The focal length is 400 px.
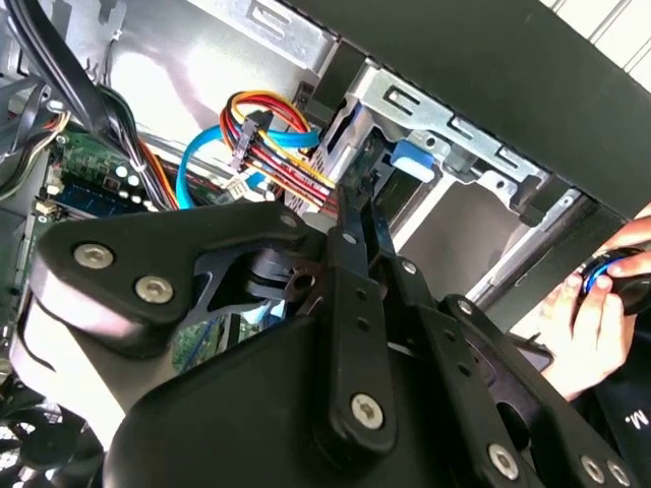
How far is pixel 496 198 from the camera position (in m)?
0.212

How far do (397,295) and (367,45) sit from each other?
7.1cm

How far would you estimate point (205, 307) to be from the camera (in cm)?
9.7

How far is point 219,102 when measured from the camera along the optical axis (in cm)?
28.8

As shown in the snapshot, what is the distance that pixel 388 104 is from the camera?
12.8 cm

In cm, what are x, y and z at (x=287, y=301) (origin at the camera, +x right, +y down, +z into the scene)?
(-1.0, 1.7, 11.2)

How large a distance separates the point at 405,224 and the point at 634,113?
0.086 meters

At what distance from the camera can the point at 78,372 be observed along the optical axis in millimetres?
66

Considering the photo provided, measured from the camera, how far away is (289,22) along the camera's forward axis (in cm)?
11.2

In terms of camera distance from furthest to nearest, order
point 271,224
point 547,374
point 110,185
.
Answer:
point 547,374 → point 110,185 → point 271,224

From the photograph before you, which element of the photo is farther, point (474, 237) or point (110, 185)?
point (110, 185)

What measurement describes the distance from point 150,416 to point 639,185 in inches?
6.75

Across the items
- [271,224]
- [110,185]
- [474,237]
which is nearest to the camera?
[271,224]

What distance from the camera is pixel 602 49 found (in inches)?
11.27

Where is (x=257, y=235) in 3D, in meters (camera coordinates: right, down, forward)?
(-0.017, -0.002, 0.100)

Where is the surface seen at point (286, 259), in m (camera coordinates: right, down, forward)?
(-0.010, 0.005, 0.110)

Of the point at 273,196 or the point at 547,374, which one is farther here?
the point at 547,374

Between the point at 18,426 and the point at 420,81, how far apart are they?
40.3cm

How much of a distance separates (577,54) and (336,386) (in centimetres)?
12.0

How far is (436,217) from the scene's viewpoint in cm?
26.7

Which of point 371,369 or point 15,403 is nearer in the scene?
point 371,369

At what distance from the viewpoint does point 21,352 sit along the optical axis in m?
0.075

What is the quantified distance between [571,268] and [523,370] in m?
0.087
